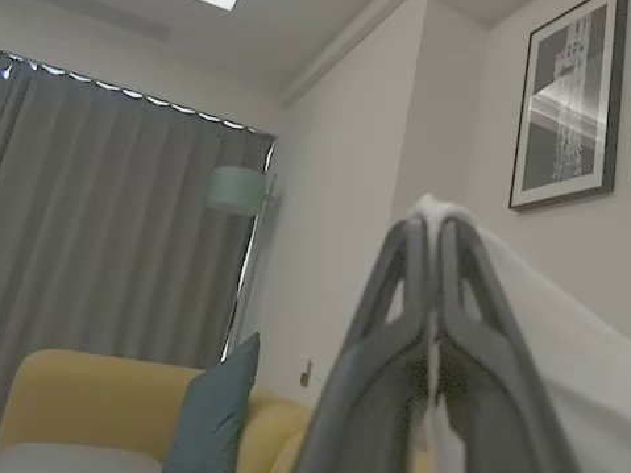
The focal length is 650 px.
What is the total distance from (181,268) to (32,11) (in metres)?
1.623

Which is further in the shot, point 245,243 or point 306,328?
point 245,243

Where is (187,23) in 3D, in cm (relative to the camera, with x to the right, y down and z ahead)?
(-66.5, -113.1, 348.2)

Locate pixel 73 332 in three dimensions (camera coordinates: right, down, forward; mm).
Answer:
(-1236, 492, 3648)

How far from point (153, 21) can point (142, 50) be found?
0.340 m

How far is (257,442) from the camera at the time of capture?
1841 mm

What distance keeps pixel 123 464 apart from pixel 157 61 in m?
2.329

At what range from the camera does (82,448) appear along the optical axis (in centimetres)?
258.4

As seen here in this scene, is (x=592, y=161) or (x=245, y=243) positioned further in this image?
(x=245, y=243)

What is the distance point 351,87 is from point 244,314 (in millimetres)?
1448

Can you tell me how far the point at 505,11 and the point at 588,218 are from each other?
3.322ft

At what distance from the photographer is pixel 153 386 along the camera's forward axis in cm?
283.9

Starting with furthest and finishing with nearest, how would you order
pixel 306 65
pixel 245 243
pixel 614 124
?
pixel 245 243, pixel 306 65, pixel 614 124

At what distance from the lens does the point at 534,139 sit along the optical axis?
186.9cm

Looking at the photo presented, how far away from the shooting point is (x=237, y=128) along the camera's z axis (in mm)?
4011

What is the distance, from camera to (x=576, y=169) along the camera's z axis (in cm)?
165.5

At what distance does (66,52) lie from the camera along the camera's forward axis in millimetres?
3733

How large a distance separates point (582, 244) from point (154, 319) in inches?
106.98

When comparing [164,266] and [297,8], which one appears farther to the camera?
[164,266]

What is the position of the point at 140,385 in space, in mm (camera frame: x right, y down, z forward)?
(-696, 601, 2834)

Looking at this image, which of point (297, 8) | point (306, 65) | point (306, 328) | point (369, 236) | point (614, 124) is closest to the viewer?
point (614, 124)

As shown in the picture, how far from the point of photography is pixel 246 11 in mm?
3172

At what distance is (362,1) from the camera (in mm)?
2810
